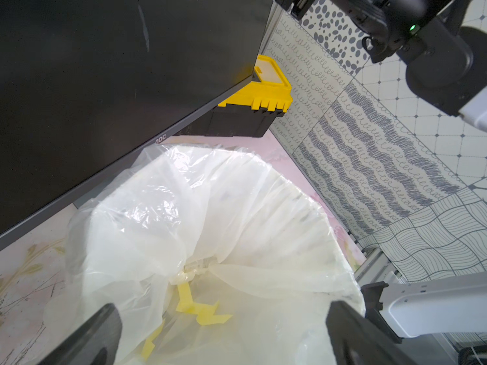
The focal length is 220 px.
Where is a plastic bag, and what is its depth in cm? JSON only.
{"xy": [201, 217], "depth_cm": 23.1}
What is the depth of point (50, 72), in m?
0.15
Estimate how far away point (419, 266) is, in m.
0.62
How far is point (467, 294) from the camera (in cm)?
27.9
